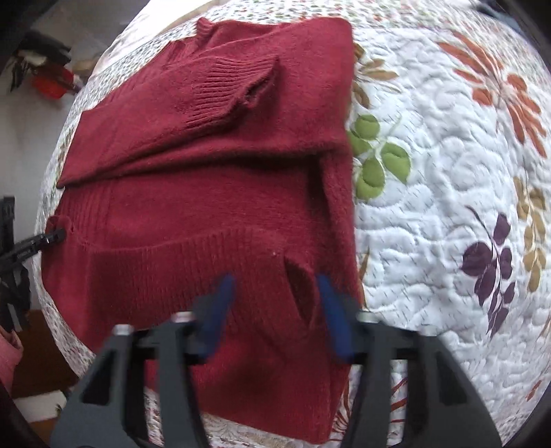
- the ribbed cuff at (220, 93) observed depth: 146 mm.
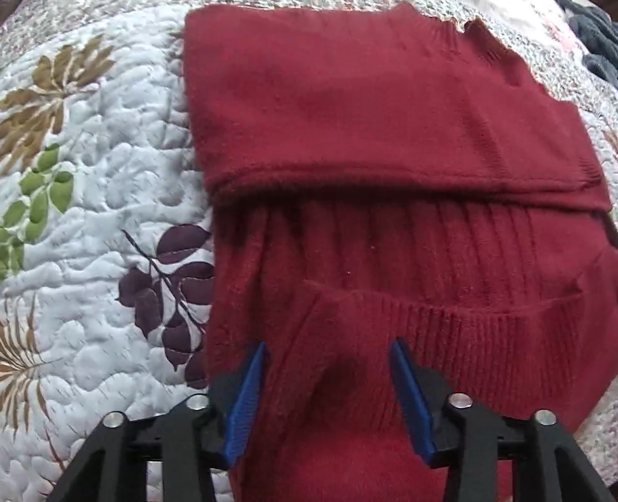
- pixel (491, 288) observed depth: 166 mm.
